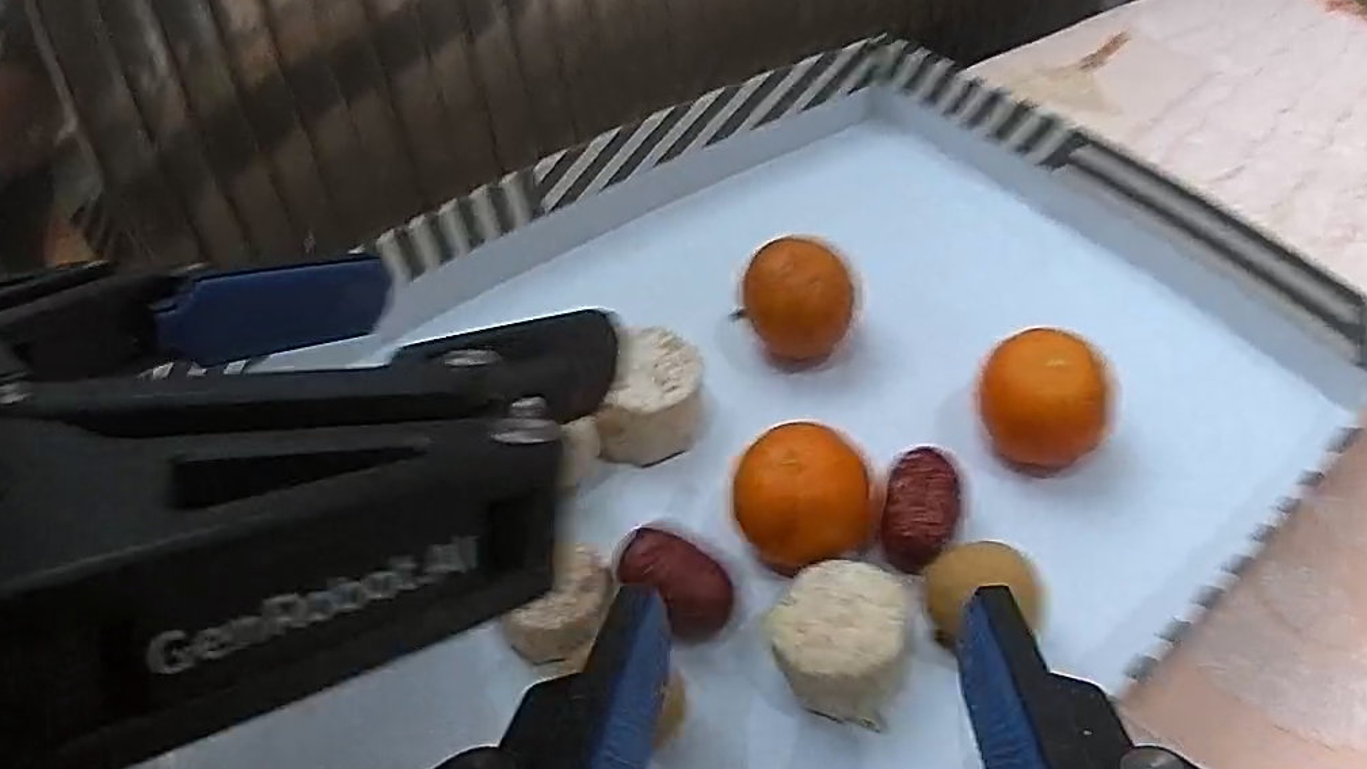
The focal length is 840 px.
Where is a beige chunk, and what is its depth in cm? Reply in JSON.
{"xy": [838, 638], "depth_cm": 15.5}
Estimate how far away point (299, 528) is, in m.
0.060
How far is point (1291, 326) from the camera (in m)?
0.214
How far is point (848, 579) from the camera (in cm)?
16.5
